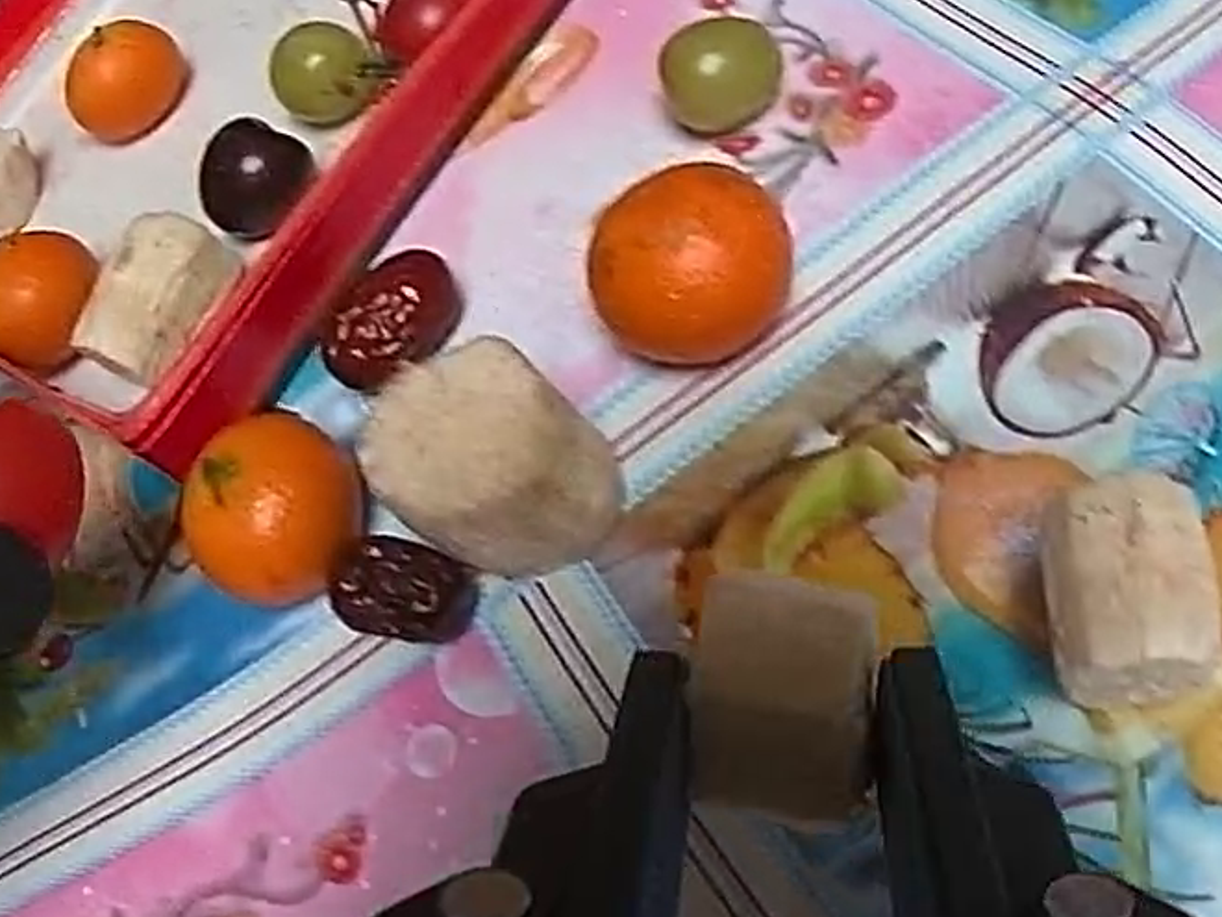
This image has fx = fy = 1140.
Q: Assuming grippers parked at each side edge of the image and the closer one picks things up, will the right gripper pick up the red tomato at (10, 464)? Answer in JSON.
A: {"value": "no"}
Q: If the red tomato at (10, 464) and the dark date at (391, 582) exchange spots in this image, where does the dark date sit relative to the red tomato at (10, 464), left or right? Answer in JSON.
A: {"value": "left"}
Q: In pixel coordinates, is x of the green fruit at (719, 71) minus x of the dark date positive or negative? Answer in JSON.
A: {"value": "positive"}
